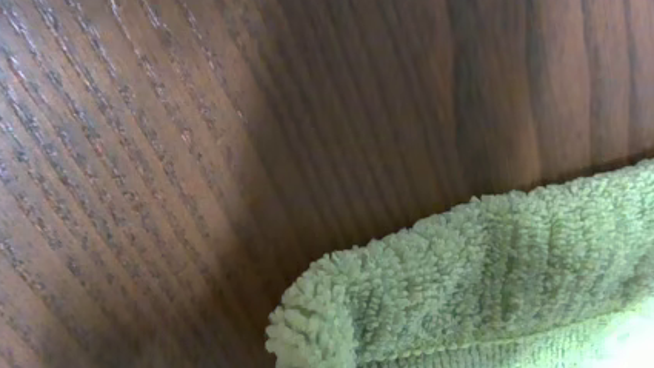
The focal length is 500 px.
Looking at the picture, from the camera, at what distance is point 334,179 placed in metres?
0.092

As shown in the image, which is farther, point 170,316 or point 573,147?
point 573,147

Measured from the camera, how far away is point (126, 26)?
0.071 metres

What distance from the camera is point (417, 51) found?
0.305 feet

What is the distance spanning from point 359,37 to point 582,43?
0.055 metres

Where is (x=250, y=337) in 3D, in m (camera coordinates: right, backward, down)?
(-0.015, -0.093, 0.029)

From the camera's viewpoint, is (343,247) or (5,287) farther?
(343,247)

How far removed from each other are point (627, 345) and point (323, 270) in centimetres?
10.7

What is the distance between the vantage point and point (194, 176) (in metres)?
0.081

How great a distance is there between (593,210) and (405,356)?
57 millimetres

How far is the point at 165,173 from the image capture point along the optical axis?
79 mm

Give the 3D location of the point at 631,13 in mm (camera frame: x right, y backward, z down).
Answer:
(68, -114, -38)

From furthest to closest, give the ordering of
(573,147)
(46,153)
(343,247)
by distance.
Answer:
(573,147), (343,247), (46,153)

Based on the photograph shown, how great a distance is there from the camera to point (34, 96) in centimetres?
6.9

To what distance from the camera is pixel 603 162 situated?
0.123 metres

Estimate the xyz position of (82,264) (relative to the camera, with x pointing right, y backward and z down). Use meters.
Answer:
(-0.038, -0.077, 0.013)

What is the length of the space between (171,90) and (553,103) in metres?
0.081

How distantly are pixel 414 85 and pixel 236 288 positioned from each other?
0.050 meters

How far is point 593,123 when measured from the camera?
0.387 ft

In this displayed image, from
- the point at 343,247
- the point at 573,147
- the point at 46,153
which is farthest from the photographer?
the point at 573,147

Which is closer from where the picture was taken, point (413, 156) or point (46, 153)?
point (46, 153)

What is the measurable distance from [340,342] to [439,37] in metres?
0.058

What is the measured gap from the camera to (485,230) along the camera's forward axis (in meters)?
0.106
